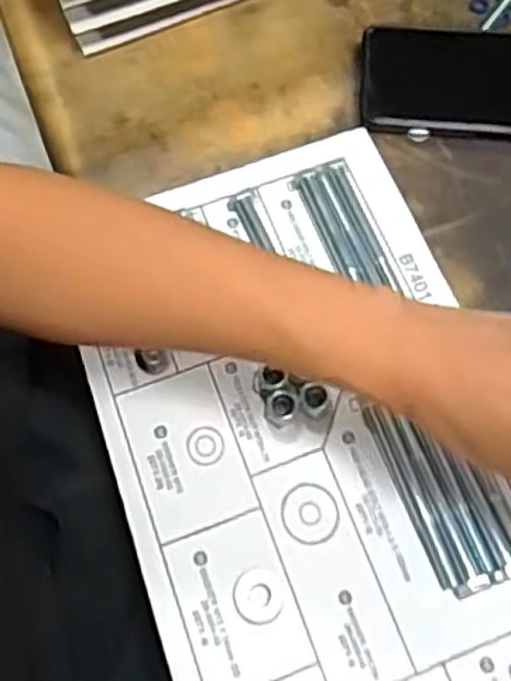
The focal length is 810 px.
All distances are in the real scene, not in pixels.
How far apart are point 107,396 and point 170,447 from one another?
0.05 meters

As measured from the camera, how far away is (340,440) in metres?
0.47

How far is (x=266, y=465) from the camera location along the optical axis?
46.6 centimetres

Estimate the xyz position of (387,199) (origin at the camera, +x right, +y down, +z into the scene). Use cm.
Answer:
(8.5, -9.0, 51.9)

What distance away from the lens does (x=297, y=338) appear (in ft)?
1.18

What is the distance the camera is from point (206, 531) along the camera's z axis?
45.3 cm

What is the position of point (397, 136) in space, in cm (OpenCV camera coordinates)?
(9.6, -13.7, 54.0)

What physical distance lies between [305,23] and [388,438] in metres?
0.31

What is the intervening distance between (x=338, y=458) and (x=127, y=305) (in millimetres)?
167

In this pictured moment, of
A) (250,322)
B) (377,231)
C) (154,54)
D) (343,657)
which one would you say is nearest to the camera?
(250,322)

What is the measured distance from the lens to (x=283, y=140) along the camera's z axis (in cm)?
54.4

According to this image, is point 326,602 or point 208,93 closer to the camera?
point 326,602

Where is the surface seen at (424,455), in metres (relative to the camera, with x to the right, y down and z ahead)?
(0.093, 0.062, 0.462)

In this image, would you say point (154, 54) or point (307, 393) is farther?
point (154, 54)

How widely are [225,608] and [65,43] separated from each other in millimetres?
393

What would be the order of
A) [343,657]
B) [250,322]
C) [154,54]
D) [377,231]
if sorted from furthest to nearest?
[154,54]
[377,231]
[343,657]
[250,322]

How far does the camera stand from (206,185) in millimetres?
521

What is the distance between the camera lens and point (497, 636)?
0.43 meters

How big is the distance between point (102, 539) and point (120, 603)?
37 mm

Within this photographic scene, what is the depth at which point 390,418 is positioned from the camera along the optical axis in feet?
1.53

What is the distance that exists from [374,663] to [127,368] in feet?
0.67

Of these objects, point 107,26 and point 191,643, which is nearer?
point 191,643

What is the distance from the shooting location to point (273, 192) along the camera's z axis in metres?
0.52
